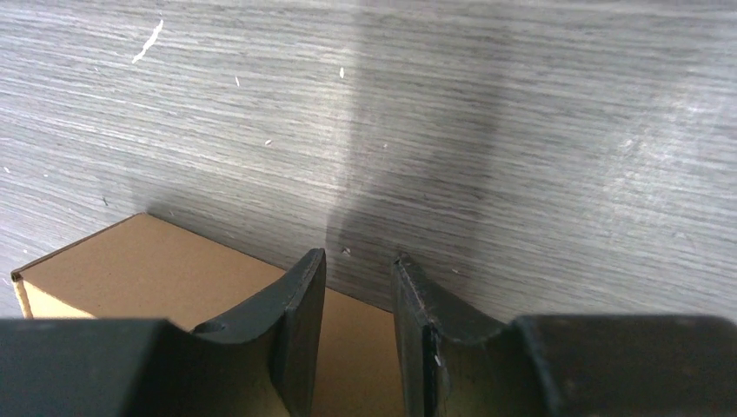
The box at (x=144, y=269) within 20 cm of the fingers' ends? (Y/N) Y
